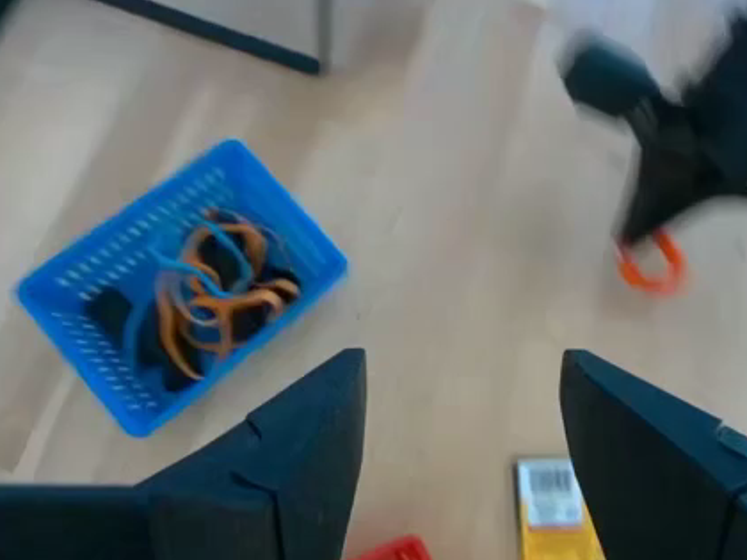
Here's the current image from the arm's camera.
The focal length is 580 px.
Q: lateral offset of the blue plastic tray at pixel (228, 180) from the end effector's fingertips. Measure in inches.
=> Looks like 5.2 in to the left.
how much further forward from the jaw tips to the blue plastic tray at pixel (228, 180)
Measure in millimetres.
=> Approx. 284 mm.
